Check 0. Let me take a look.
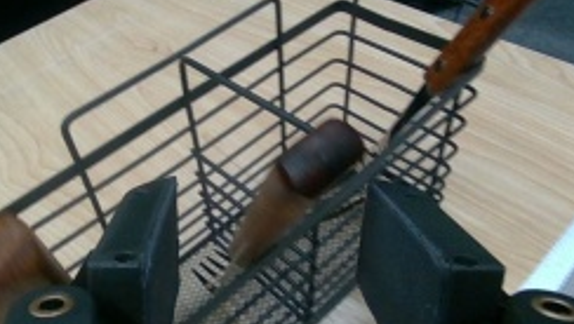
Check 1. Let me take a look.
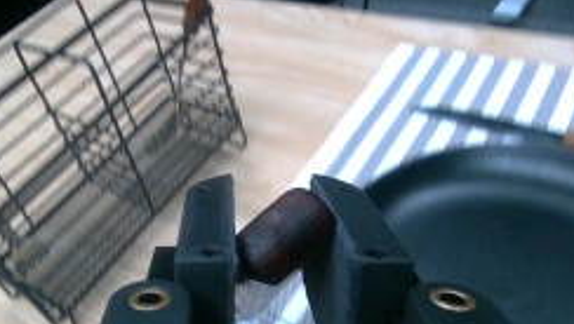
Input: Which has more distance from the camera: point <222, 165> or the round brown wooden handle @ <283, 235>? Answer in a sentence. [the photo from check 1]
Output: Point <222, 165> sits farther back.
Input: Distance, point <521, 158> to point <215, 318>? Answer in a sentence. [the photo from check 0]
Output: It comes to 23.1 centimeters.
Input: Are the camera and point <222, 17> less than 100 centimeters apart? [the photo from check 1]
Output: Yep
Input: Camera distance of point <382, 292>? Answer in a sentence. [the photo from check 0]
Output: It's about 9.3 centimeters away.
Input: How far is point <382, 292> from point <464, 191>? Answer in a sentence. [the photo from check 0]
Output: That's roughly 27.0 centimeters.
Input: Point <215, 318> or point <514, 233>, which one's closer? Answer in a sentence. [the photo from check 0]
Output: Point <215, 318> is closest.
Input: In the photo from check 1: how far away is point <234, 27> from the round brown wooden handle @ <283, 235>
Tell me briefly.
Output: ~51.0 centimeters
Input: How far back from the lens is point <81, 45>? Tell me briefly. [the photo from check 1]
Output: 59.7 centimeters from the camera.
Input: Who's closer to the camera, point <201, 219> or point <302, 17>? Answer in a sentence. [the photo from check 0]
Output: It's point <201, 219>.
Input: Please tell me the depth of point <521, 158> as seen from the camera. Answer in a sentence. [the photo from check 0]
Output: I'd say 36.6 centimeters.
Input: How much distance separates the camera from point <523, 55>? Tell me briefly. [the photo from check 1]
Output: Around 45.9 centimeters.
